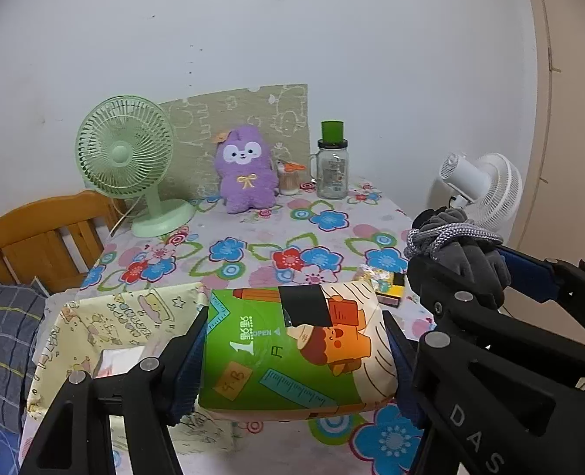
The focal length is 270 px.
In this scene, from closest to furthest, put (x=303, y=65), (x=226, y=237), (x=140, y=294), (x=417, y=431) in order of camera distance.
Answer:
(x=417, y=431) → (x=140, y=294) → (x=226, y=237) → (x=303, y=65)

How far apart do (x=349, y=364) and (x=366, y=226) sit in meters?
0.47

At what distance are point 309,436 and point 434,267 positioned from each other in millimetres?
212

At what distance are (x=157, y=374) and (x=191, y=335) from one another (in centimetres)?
2.3

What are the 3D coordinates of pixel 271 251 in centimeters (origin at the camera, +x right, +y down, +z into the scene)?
(-3.8, 2.6, 48.3)

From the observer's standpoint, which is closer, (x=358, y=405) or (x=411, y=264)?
(x=358, y=405)

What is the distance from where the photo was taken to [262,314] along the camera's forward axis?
102 millimetres

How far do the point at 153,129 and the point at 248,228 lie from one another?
28.7cm

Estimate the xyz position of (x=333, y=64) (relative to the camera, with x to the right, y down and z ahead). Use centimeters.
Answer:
(10.9, -47.0, 61.4)

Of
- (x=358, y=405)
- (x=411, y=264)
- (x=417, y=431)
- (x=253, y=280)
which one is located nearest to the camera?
(x=358, y=405)

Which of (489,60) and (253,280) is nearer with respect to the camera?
(253,280)

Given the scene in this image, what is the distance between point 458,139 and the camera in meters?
0.79

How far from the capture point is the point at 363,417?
219 mm

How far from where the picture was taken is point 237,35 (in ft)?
1.74

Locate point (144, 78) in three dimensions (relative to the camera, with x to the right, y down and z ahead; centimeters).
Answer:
(-38.7, -41.7, 53.2)

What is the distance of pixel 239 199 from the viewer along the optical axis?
611mm

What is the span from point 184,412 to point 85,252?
0.91m

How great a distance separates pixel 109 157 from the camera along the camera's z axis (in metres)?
0.41

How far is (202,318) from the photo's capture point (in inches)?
3.91

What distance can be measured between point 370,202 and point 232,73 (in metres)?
0.48

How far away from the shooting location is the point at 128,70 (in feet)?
1.66

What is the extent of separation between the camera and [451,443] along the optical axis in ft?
0.14

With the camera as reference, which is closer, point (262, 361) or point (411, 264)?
point (262, 361)
